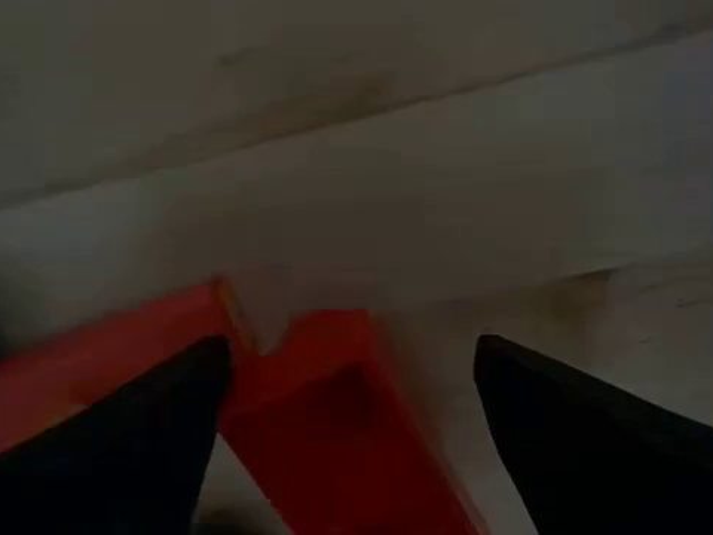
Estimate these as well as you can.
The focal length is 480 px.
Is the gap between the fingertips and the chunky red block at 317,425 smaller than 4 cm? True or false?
true
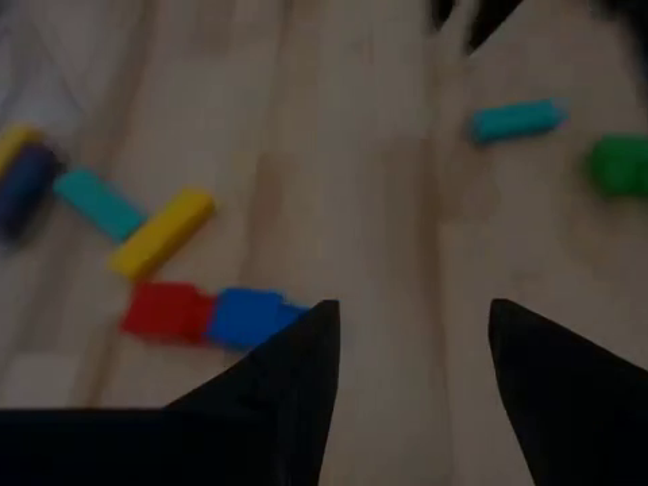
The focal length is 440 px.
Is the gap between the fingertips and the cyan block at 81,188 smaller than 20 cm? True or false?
false
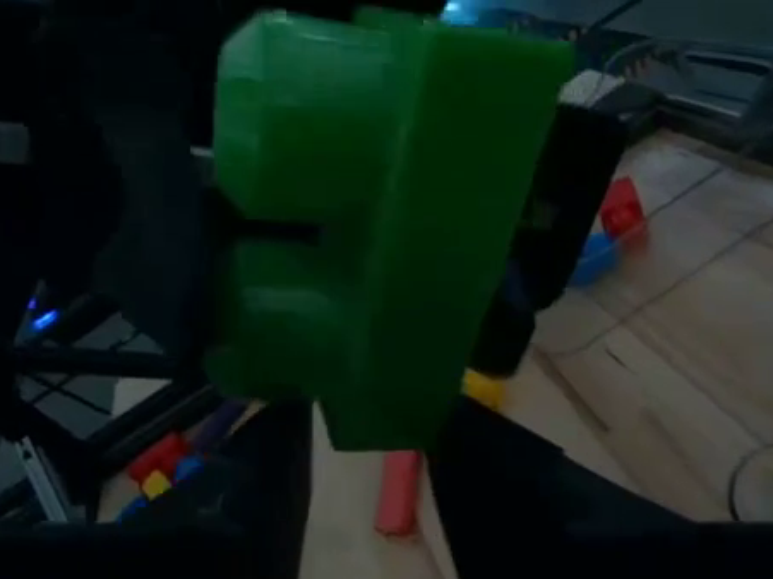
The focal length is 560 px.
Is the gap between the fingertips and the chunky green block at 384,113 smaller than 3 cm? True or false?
false
